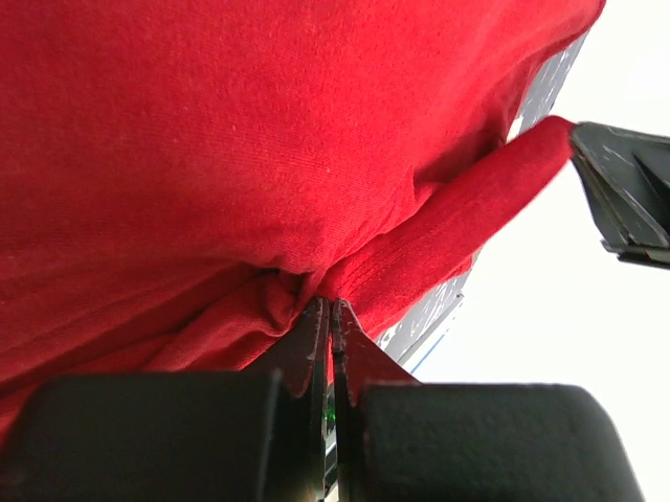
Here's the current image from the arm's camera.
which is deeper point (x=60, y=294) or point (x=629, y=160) point (x=629, y=160)
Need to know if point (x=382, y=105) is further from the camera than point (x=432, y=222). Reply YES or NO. NO.
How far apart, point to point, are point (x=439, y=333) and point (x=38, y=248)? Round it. Roughly 0.60 m in a straight line.
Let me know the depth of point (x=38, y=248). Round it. Roughly 0.08 m.
